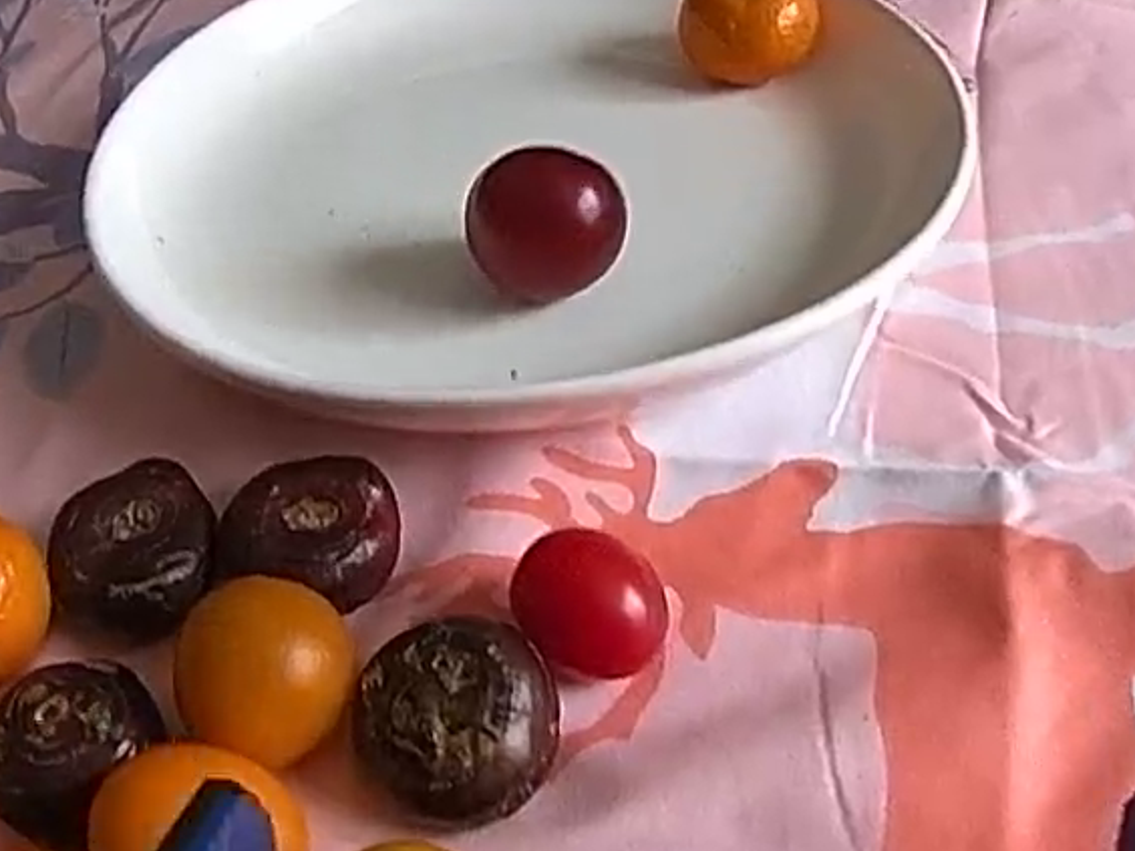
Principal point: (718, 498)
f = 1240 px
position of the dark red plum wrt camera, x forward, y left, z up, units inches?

(11.8, 1.6, 2.3)

